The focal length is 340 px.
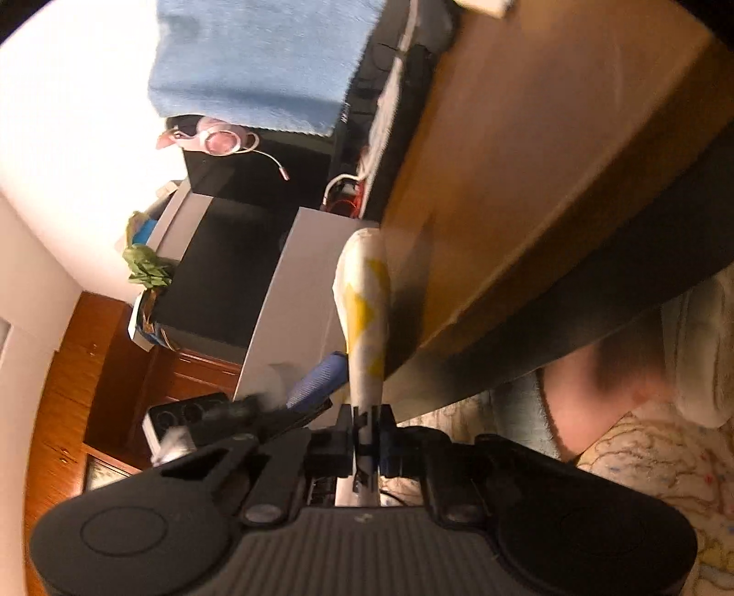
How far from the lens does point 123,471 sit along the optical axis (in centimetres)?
166.1

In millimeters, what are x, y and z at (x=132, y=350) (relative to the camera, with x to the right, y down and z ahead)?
(-1760, 135, 2156)

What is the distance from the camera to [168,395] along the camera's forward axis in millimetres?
2384

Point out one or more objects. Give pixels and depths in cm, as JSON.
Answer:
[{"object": "grey box", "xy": [294, 311], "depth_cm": 39.1}, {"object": "bag", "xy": [365, 293], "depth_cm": 12.8}]

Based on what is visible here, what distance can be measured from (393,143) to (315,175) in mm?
352

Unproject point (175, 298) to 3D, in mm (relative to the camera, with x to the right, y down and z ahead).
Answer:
(-423, -77, 675)

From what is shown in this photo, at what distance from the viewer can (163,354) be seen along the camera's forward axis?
249.4 centimetres

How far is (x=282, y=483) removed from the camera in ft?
0.216

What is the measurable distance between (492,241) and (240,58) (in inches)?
21.72

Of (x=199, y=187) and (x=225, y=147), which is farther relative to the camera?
(x=199, y=187)

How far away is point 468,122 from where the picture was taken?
0.124 meters

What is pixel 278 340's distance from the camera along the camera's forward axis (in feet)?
1.225

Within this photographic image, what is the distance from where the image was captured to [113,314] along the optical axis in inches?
75.34

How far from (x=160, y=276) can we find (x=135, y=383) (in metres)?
2.104

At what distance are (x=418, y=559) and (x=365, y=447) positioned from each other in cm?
6.5

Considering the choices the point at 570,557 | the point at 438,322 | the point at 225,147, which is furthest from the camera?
the point at 225,147

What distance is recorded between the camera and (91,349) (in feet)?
5.890

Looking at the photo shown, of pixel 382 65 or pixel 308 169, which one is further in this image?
pixel 308 169
